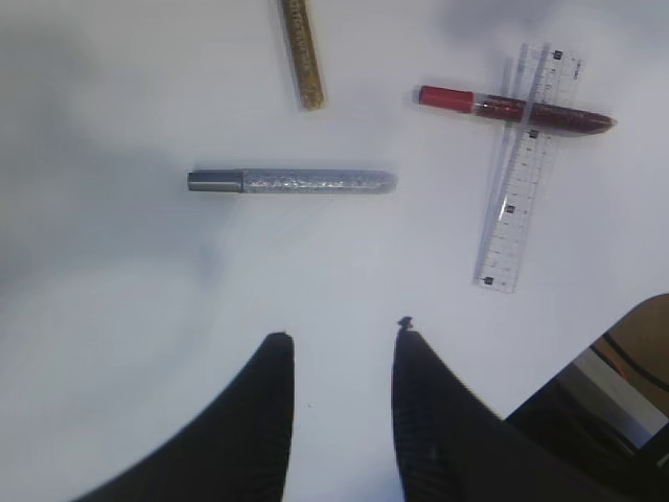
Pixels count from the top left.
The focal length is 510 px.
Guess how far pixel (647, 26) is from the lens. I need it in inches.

Pixel (647, 26) sits 13.5 inches from the camera.

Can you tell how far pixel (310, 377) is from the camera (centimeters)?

Pixel (310, 377) is at a depth of 33.8 centimeters.

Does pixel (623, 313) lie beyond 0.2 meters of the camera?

yes

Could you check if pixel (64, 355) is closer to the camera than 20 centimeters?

no

